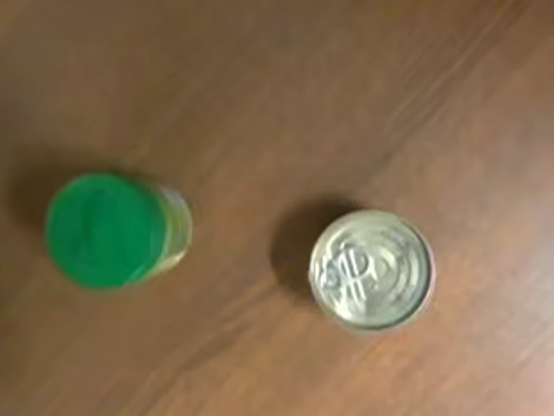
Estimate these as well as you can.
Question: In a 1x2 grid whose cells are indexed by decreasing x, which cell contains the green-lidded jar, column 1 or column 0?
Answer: Column 1.

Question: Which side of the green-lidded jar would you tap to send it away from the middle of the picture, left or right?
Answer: Right.

